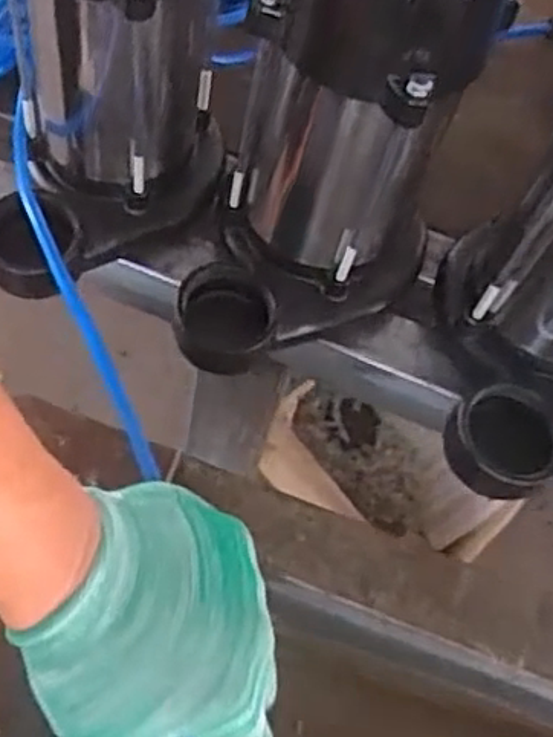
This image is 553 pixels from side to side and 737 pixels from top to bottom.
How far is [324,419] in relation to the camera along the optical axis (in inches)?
49.99

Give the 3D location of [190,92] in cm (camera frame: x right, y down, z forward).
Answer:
(-5.4, -17.4, 54.8)

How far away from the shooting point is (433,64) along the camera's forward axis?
355 millimetres

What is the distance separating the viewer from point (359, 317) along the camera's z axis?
0.509 m

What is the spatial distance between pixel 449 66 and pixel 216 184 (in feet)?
0.638

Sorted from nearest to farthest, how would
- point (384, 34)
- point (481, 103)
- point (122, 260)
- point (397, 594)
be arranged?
point (384, 34) < point (397, 594) < point (122, 260) < point (481, 103)

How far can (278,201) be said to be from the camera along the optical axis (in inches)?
20.59

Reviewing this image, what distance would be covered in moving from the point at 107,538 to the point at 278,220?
0.241 m

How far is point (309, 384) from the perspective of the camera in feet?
4.004

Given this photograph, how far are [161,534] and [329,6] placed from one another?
0.745 ft

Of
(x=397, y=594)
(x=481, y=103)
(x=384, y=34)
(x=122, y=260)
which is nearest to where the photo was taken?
(x=384, y=34)

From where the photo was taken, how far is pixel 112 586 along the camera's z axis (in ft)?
1.176

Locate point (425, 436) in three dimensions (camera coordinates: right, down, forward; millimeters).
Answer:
(202, 90, 1270)

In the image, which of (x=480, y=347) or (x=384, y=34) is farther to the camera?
(x=480, y=347)

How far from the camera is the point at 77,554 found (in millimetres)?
356

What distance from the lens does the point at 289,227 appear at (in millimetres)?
537

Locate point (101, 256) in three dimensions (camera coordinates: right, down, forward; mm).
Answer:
(-99, -63, 495)

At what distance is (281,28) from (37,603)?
25.1 cm

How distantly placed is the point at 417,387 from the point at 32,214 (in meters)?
0.234

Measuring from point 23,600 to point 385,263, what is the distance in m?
0.265

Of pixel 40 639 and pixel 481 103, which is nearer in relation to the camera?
pixel 40 639

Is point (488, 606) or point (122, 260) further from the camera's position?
point (122, 260)

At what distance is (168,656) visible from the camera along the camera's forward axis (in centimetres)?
35.9
